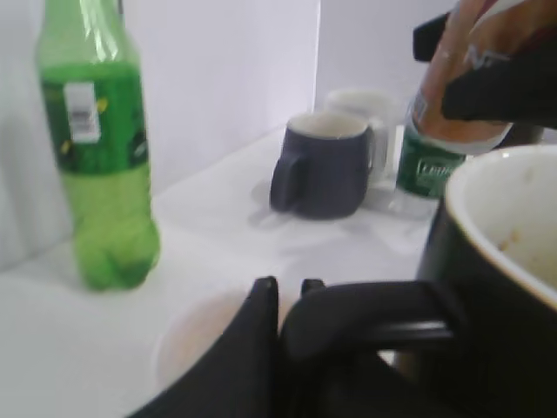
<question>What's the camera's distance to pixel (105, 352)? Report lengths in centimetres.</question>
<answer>Relative to the camera, pixel (105, 352) sits at a depth of 26 centimetres.</answer>
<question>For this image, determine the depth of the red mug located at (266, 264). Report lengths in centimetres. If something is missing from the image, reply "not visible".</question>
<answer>not visible</answer>
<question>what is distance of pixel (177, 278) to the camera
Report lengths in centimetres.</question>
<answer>Along the camera's viewing axis, pixel (177, 278) is 33 centimetres out.</answer>
